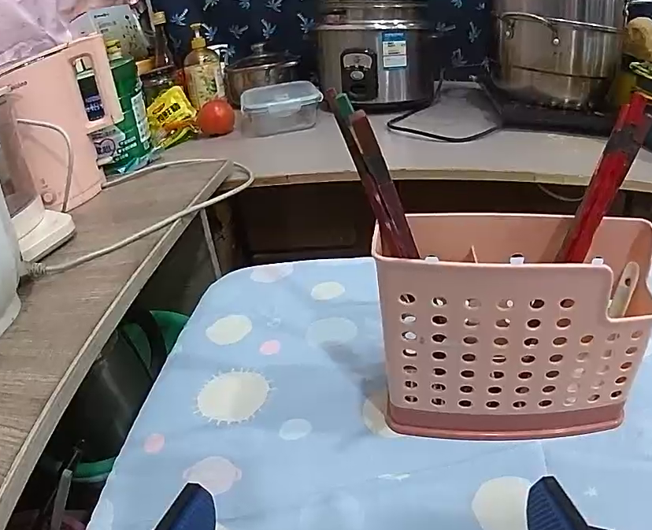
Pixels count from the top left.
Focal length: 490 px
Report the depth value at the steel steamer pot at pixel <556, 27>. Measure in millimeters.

714 millimeters

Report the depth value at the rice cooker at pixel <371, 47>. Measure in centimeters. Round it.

87 centimeters

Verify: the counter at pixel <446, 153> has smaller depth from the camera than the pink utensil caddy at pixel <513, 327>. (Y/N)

N

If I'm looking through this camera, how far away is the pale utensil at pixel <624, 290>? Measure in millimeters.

298 millimeters

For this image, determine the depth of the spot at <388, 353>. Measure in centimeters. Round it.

31 centimeters

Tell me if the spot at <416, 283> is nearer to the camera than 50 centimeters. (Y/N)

Y

